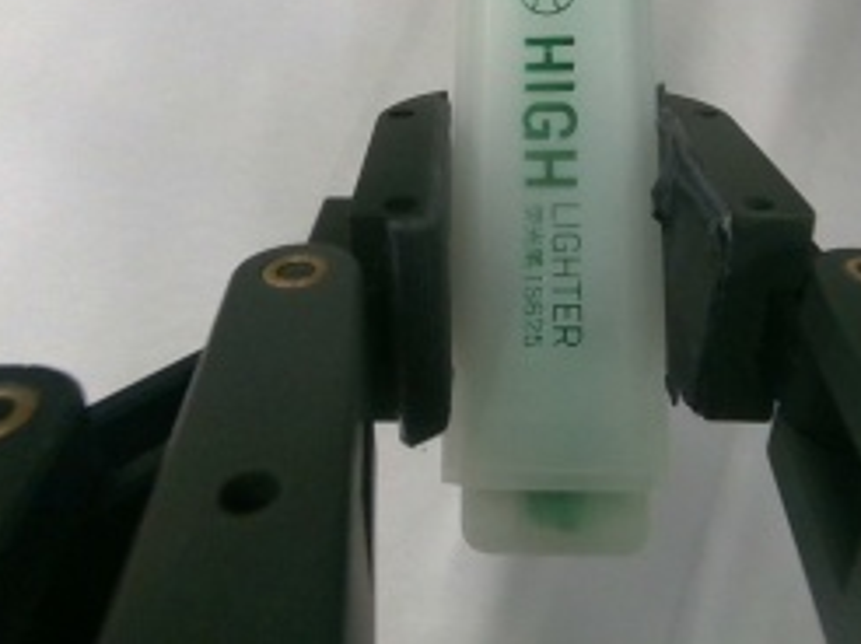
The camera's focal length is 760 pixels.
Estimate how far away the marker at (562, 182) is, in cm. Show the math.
Actual size ≈ 2.1 cm
Opposite edges: (456, 182), (649, 182)
Size in the image = 649 - 456 = 193 px
Depth = focal length · actual size / size in the image = 760 · 2.1 / 193 = 8.3 cm
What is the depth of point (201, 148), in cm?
17.3
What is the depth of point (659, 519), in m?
0.136
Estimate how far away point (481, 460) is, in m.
0.080
